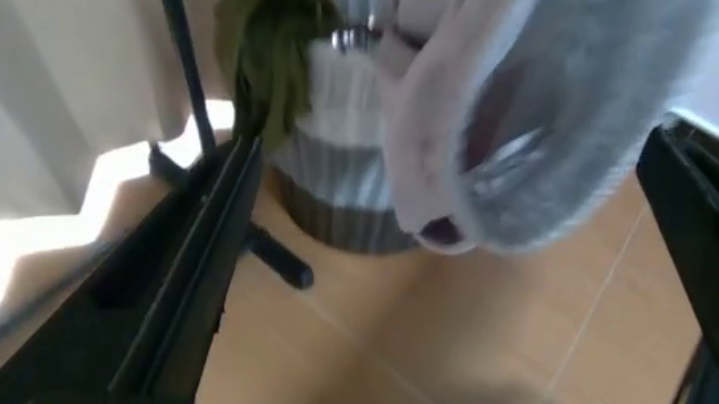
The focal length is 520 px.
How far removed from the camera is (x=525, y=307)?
875 mm

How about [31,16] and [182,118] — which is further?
[182,118]

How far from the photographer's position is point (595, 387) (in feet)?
2.64

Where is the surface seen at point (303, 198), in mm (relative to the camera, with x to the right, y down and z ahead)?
(-86, -8, 818)

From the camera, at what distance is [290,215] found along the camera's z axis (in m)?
0.92

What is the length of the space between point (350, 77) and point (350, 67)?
13 mm

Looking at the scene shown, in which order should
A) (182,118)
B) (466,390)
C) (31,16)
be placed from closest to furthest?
1. (31,16)
2. (466,390)
3. (182,118)

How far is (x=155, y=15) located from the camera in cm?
79.6

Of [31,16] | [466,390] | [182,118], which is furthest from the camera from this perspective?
[182,118]

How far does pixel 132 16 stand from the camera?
76.5 centimetres

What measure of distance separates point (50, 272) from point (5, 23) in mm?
392

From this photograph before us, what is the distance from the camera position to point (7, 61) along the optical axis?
26.57 inches

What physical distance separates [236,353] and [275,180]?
0.900 feet

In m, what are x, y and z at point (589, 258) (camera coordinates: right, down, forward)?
(0.425, 0.105, 0.928)

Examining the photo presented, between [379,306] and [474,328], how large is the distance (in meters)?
0.16

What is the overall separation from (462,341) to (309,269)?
27.6 centimetres

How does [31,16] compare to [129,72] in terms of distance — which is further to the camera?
[129,72]

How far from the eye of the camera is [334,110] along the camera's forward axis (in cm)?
61.4

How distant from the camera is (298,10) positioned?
0.54 meters

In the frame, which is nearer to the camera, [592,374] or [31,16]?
[31,16]

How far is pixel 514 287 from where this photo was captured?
89.8cm

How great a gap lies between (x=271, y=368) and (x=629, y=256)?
0.66 metres

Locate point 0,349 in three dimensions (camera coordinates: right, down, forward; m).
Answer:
(-0.508, 0.208, 0.800)
